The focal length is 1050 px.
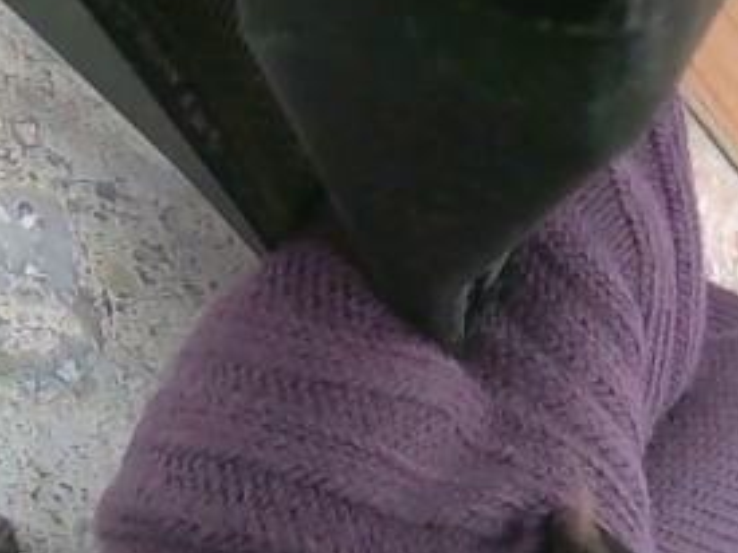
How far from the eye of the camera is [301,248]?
9.8cm

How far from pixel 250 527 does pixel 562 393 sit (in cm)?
3.3

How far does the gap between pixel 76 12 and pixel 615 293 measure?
0.065 metres

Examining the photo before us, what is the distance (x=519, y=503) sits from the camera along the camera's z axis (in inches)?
3.73

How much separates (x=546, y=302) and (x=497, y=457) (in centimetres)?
1.7

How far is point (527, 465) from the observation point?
0.318 feet

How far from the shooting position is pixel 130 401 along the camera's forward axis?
0.126m

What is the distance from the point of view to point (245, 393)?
0.301 feet

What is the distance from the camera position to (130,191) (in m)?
0.137

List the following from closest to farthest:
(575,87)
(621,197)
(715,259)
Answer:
(575,87)
(621,197)
(715,259)

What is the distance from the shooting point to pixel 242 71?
0.081 m

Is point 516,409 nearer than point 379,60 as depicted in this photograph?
No

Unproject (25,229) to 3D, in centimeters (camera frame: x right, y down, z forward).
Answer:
(-4.3, -0.6, 12.7)

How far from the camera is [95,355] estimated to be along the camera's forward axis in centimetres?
12.6

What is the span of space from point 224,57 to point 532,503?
0.155ft

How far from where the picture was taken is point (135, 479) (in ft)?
0.299

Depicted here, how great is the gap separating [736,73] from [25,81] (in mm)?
130

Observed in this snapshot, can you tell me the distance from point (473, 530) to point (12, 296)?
0.206ft

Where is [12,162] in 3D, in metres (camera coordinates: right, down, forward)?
(-0.045, -0.014, 0.129)

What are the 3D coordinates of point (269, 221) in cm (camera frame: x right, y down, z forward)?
(-0.9, -0.5, 9.5)

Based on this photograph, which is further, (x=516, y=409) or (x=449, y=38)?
(x=516, y=409)

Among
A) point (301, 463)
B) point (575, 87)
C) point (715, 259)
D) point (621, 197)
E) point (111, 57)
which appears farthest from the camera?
point (715, 259)

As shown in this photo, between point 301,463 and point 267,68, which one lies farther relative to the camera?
point 301,463
